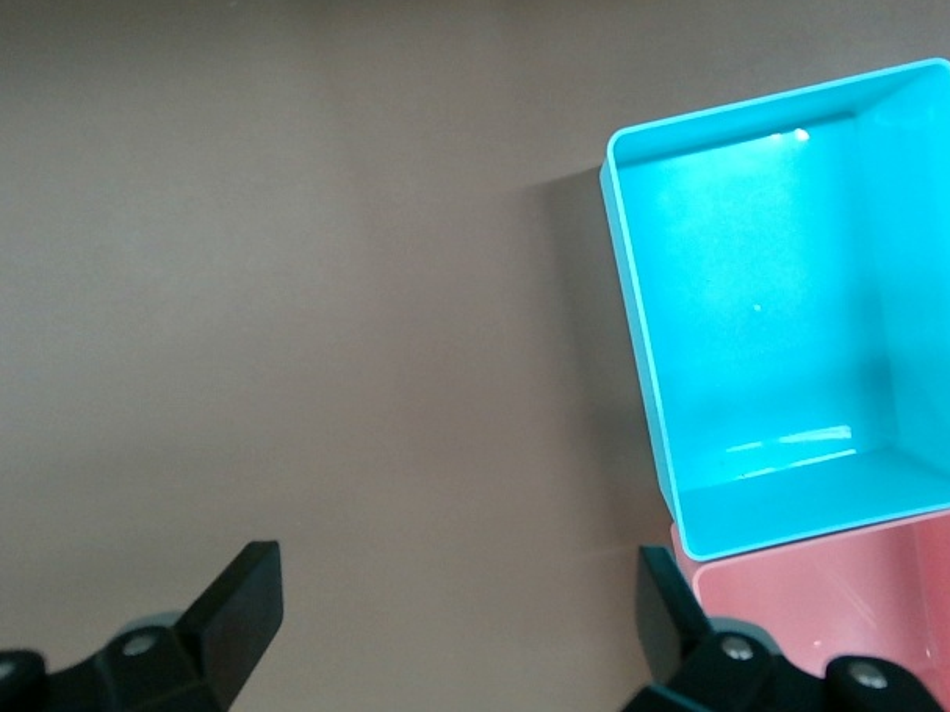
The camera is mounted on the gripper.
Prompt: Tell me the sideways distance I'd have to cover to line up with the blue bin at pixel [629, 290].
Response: 0.110 metres right

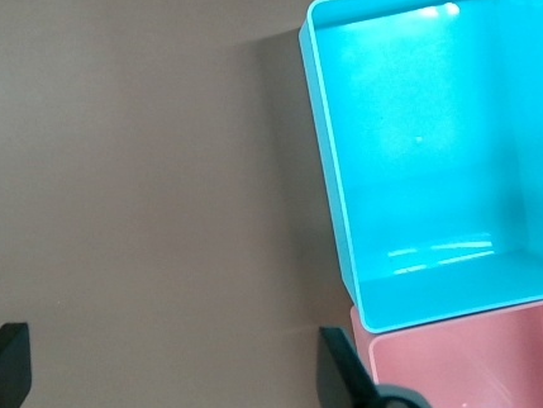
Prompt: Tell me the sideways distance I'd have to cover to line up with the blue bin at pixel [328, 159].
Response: 0.132 metres right

